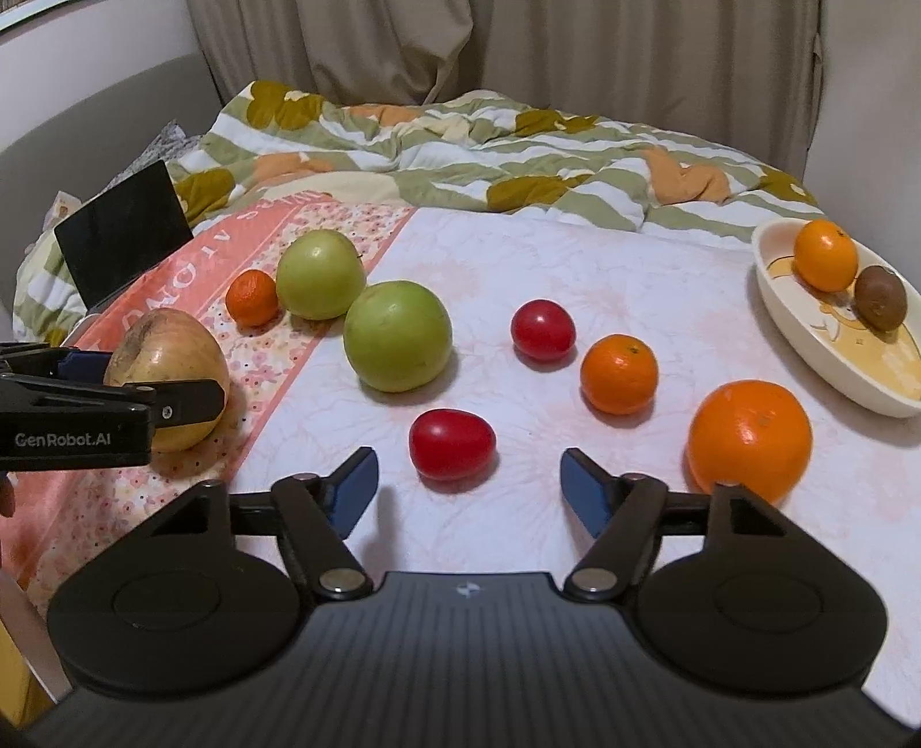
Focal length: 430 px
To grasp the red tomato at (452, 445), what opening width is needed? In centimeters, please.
The red tomato at (452, 445): about 3.5 cm.
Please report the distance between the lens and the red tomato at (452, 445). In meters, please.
Around 0.163 m.
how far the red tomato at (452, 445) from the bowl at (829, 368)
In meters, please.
Around 0.206 m, point to point.
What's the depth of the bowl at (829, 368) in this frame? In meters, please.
It's 0.172 m away.
